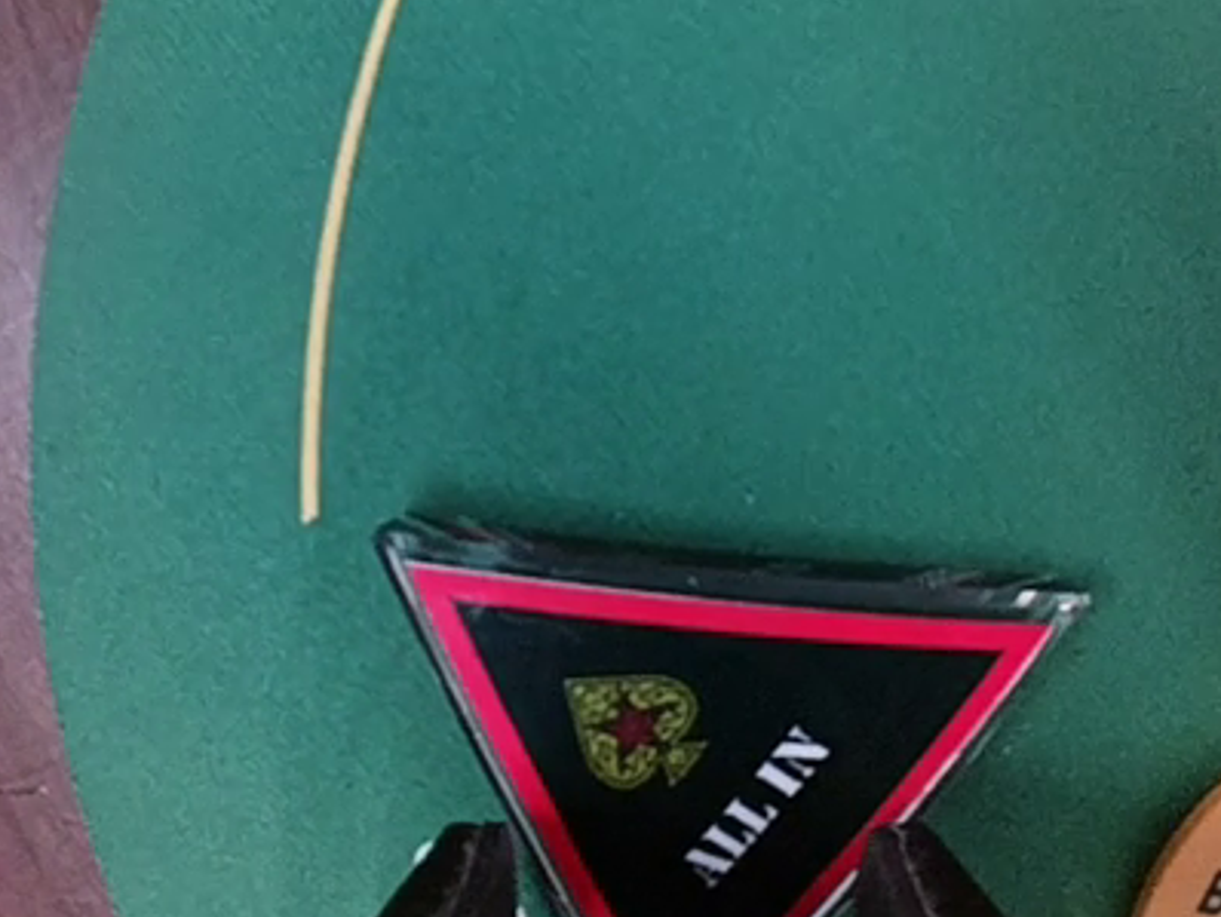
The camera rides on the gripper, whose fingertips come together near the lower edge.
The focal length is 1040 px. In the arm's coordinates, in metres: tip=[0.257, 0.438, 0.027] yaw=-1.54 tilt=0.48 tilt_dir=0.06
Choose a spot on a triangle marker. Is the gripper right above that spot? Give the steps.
Triangle marker: at (697, 728)
Going straight down, the gripper lands at: (685, 881)
Offset right in the image ≈ 0.002 m
Offset up in the image ≈ 0.017 m
Image right, in the arm's axes = (cos(yaw), sin(yaw)) = (cos(-1.54), sin(-1.54)) = (0.031, -1.000)
Image up, in the arm's axes = (-sin(yaw), cos(yaw)) = (1.000, 0.031)
Move = offset right · image right + offset up · image up = 0.002 · (0.031, -1.000) + 0.017 · (1.000, 0.031) = (0.017, -0.001) m
Goal = tip + move = (0.257, 0.438) + (0.017, -0.001) = (0.274, 0.437) m
Length of the move = √(0.017² + (-0.001)²) = 0.017 m
Lined up (within 0.02 m)? 0.017 < 0.02, so yes
